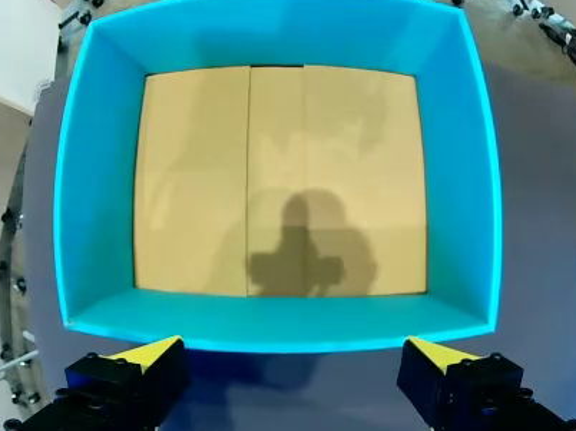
what depth is the spot at (474, 312) at
[centimetres] Roughly is fine. Spell it out.
Answer: twenty-two centimetres
what depth is the spot at (509, 354) at
[centimetres] Roughly is fine. Spell it out.
Answer: thirty-three centimetres
what depth is the spot at (255, 103) at
[centimetres] Roughly is fine. Spell it out.
Answer: thirty-four centimetres
what depth is the spot at (510, 120) at
[centimetres] Roughly is fine. Spell it out.
Answer: thirty-four centimetres
